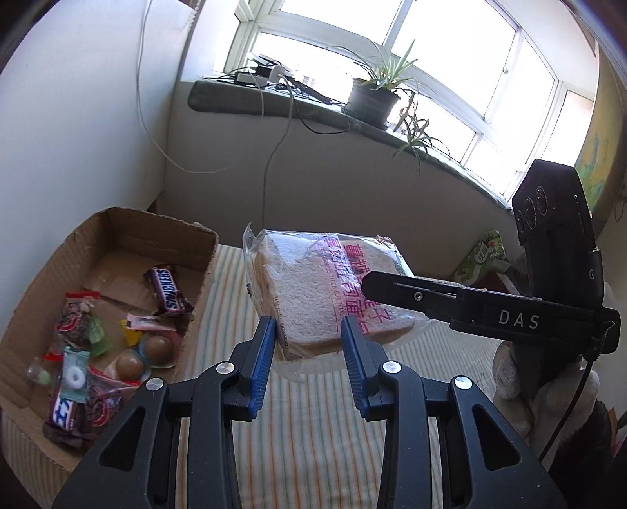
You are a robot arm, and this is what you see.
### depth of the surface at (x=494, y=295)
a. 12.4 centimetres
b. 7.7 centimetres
b. 7.7 centimetres

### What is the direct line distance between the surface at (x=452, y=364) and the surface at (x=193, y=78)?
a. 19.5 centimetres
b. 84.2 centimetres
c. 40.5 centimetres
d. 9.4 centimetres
b. 84.2 centimetres

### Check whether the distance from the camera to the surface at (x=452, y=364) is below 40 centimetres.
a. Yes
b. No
a. Yes

